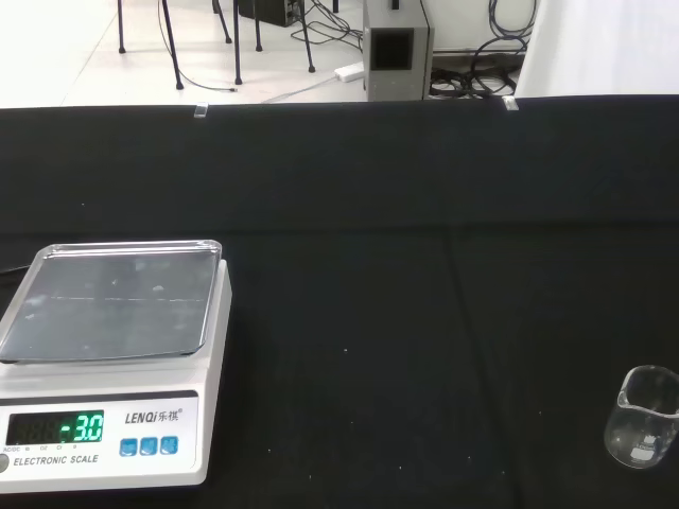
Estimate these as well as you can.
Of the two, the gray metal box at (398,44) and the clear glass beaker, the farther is the gray metal box.
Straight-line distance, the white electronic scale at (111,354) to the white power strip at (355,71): 99.8 inches.
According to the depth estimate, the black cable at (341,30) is 129.6 inches from the camera.
